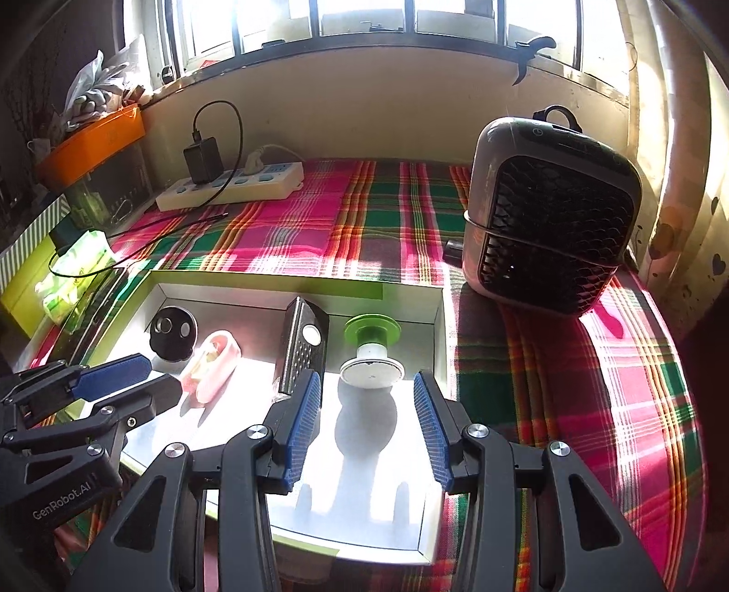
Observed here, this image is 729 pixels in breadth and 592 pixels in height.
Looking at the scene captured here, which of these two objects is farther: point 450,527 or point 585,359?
point 585,359

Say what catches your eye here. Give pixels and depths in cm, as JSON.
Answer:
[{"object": "white power strip", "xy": [232, 186], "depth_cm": 33.6}, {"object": "small black-grilled fan heater", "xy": [551, 214], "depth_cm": 13.4}, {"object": "pink figurine", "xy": [214, 364], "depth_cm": 15.5}, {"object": "green-and-white spool", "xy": [372, 354], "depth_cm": 14.4}]

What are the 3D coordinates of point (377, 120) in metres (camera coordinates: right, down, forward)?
(0.020, -0.275, 0.381)

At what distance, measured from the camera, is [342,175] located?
0.384 meters

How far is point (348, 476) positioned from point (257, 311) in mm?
134

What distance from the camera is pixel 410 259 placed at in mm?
240

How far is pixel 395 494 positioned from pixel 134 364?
168 millimetres

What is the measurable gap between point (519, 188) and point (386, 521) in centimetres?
19.0

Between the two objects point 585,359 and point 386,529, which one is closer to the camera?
point 386,529

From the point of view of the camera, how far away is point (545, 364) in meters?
0.162

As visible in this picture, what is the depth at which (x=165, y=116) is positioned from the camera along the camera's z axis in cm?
37.0

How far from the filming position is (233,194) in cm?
34.2

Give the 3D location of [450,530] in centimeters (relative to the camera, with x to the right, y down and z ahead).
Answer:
(4.3, 11.5, 9.9)

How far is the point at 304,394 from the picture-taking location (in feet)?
0.323

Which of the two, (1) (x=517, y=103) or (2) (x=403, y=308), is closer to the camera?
(2) (x=403, y=308)

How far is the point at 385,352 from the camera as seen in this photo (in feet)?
0.482

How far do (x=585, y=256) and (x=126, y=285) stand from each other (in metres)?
0.430

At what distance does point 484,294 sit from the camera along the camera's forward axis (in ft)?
0.646
